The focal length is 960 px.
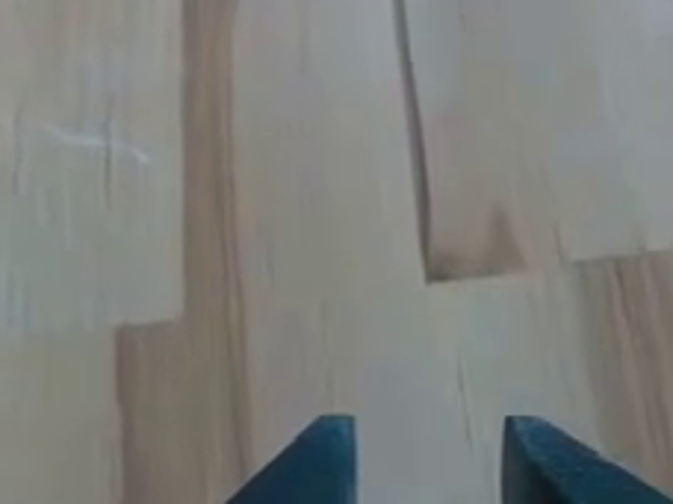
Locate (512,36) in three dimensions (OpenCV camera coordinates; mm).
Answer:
(34, -41, 185)

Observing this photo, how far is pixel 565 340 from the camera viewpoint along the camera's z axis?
0.520 ft

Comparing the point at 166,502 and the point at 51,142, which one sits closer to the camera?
the point at 166,502

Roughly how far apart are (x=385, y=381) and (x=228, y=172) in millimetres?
52

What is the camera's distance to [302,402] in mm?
163

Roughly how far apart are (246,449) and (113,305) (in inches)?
1.52

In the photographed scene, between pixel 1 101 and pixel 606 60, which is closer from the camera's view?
pixel 606 60

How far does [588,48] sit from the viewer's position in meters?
0.181

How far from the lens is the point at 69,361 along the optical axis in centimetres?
17.5

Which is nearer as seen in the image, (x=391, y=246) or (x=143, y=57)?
(x=391, y=246)

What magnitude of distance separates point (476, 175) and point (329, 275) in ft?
0.106

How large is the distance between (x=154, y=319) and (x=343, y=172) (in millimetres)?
44

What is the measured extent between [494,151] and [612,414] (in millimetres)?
52

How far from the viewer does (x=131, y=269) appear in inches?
7.09

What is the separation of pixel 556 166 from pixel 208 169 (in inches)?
2.57

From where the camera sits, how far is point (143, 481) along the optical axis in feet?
0.534

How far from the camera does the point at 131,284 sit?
17.9cm

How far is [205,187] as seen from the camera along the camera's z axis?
7.25 inches

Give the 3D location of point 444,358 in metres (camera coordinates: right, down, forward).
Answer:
(0.018, 0.018, 0.161)

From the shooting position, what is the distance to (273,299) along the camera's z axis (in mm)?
172

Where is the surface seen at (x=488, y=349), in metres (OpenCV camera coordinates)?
(0.026, 0.016, 0.161)
